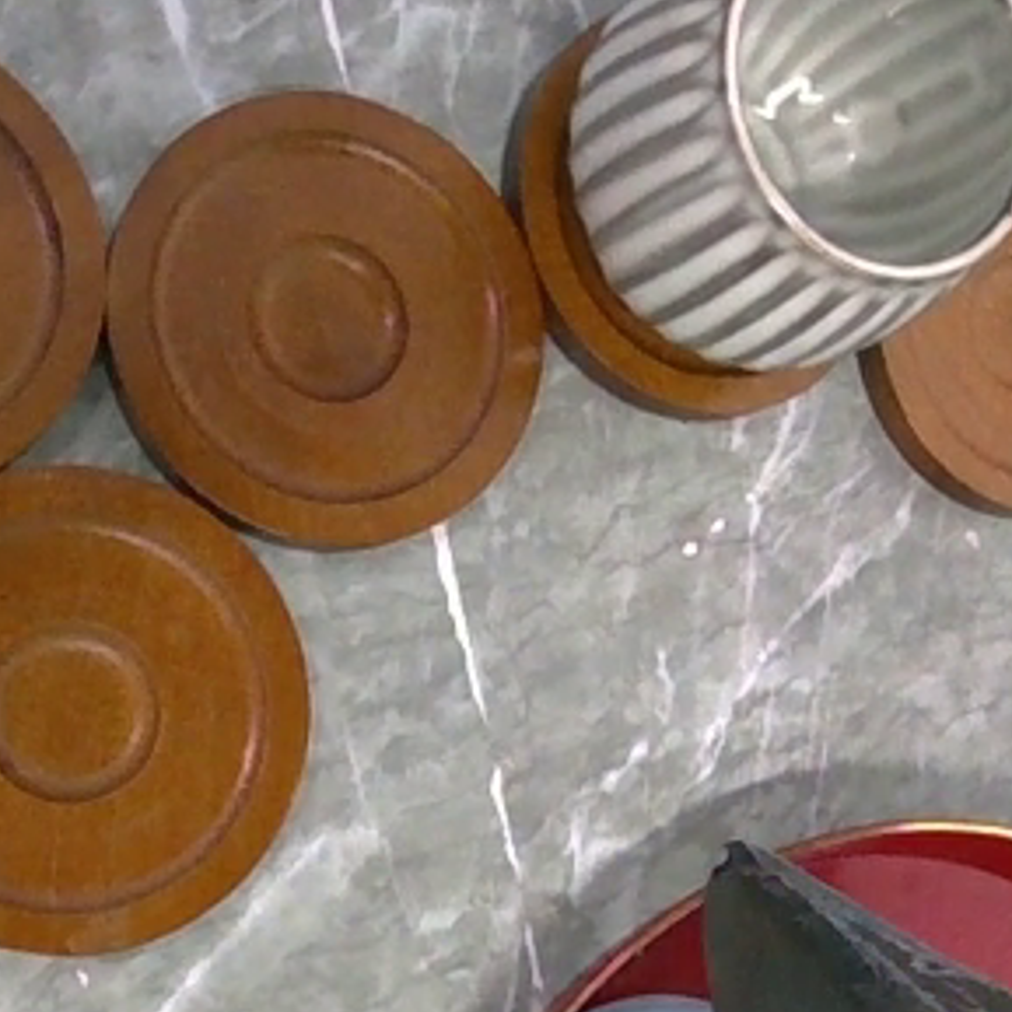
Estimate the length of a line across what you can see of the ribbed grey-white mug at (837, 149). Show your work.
Real span: about 9.8 cm
Edges: (622, 9), (992, 250)
Apparent span = sqrt((992 - 622)^2 + (250 - 9)^2) = 442 px
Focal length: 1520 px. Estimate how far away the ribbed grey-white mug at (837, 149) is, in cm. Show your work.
Distance from the camera = focal length * real span / apparent span = 1520 * 9.8 / 442 = 33.7 cm
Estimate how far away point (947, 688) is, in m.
0.429
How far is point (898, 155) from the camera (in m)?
0.363
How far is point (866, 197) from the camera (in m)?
0.367
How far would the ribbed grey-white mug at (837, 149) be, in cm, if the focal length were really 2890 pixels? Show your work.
Distance from the camera = focal length * real span / apparent span = 2890 * 9.8 / 442 = 64.1 cm
